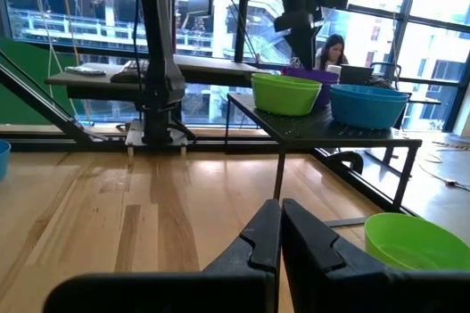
I'd like to know the width of the blue bowl at (367,111).
a. 2.3 cm b. 1.1 cm c. 10.9 cm d. 5.0 cm
=> d.
how far is it the green bowl at (413,245) to the blue bowl at (367,111)
a. 19.6 cm b. 12.6 cm
=> a.
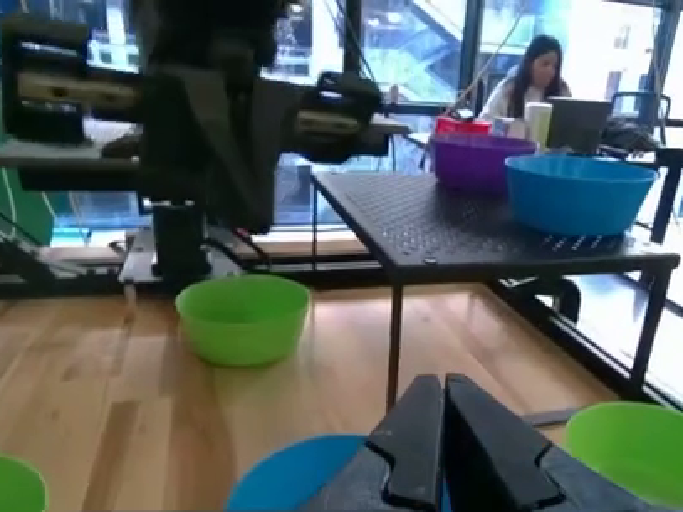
I'd like to know the width of the green bowl at (259,299).
a. 10.4 cm b. 5.4 cm
=> a.
how far is it the blue mini bowl at (296,470) to the green bowl at (259,299)
a. 27.3 cm b. 52.8 cm
=> a.
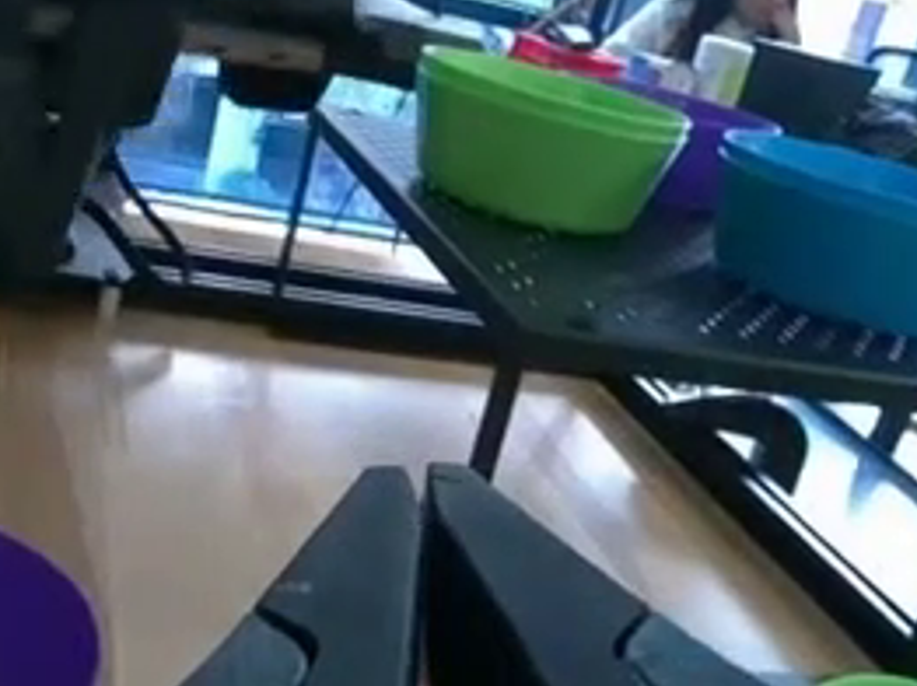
how far is it the blue bowl at (883,260) to the green bowl at (558,169)
a. 5.7 cm b. 12.5 cm
=> b.
